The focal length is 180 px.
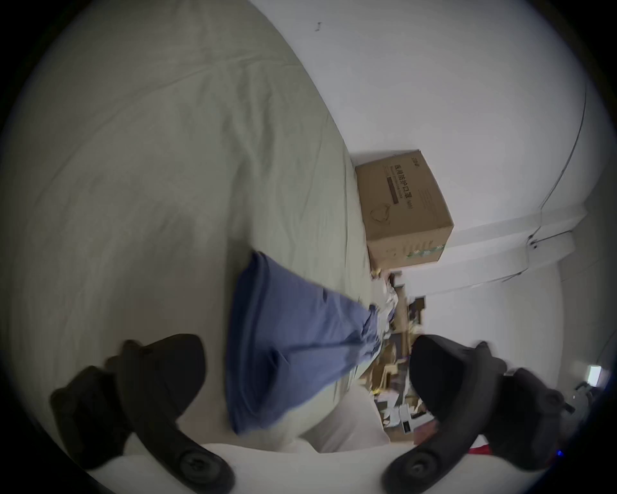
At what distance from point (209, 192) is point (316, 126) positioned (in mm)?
485

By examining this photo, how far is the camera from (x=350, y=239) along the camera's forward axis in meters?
0.58

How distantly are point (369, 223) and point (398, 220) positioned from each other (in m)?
0.17

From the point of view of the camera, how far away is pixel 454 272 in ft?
8.40

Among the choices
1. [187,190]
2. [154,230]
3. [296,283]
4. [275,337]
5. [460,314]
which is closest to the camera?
[154,230]

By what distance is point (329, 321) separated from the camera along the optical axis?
30.3cm

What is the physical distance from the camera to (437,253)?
40.56 inches

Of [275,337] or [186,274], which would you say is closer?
[186,274]

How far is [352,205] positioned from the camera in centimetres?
72.5

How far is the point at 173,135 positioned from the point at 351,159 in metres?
1.24

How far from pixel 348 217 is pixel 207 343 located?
573 mm

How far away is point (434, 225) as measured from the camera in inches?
31.17

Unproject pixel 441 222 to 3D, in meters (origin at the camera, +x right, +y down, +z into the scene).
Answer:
(0.687, -0.133, 0.778)

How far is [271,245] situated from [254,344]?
4.29 inches

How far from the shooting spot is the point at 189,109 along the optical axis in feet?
0.38

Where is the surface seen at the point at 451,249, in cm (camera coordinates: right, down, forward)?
(197.4, 1.8, 203.2)

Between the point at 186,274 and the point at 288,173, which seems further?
the point at 288,173

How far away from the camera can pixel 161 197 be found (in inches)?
3.87

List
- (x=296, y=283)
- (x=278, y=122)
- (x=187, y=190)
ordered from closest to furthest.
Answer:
(x=187, y=190)
(x=296, y=283)
(x=278, y=122)

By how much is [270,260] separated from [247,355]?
0.10 m

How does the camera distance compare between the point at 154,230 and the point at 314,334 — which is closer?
the point at 154,230

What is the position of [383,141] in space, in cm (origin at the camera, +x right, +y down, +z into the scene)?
(48.1, -68.5, 98.4)

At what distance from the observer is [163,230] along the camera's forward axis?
0.10 m
